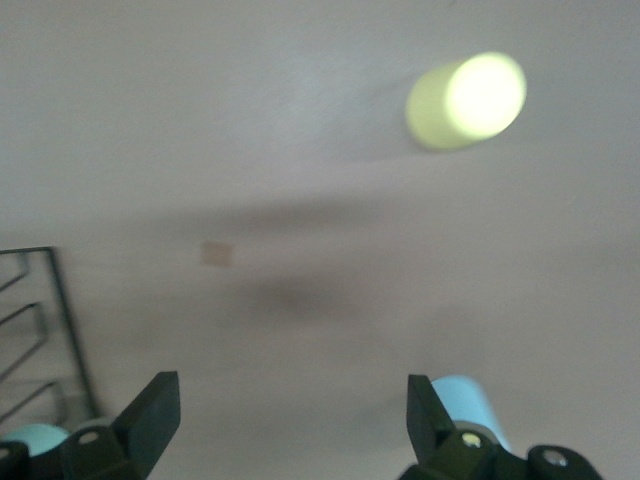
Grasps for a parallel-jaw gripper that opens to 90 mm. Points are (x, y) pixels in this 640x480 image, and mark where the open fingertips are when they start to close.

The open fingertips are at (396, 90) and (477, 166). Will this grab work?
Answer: No

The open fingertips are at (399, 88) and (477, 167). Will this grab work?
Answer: No

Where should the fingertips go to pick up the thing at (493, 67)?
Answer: [[448, 51], [474, 154]]

